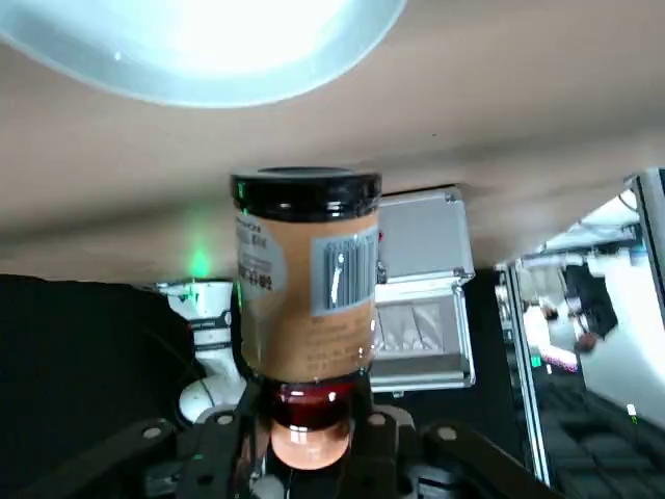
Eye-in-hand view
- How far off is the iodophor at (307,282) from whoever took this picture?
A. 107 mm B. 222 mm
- A. 107 mm
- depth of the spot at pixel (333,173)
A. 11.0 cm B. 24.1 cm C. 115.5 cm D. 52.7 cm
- A. 11.0 cm
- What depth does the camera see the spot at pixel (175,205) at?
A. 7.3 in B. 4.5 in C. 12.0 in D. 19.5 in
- D. 19.5 in
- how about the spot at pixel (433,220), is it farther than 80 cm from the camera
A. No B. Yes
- A. No
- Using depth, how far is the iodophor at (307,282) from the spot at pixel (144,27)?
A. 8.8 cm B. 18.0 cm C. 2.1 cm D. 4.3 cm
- B. 18.0 cm
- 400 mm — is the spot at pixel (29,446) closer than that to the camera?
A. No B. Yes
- A. No
